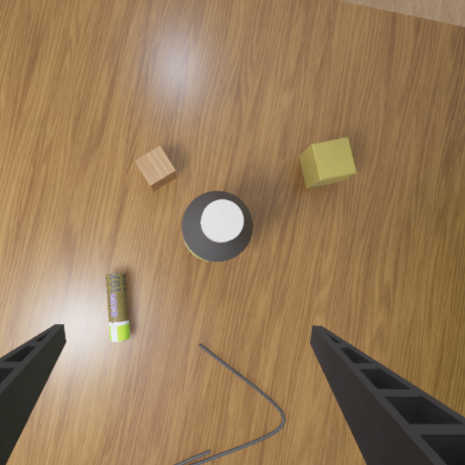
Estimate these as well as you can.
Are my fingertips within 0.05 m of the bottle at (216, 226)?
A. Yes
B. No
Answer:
B. No
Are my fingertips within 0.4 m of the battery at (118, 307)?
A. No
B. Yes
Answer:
B. Yes
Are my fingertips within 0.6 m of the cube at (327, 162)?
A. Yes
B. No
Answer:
A. Yes
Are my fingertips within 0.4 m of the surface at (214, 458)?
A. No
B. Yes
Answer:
B. Yes
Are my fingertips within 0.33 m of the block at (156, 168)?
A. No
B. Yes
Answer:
B. Yes
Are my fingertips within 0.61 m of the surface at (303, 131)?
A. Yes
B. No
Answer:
A. Yes
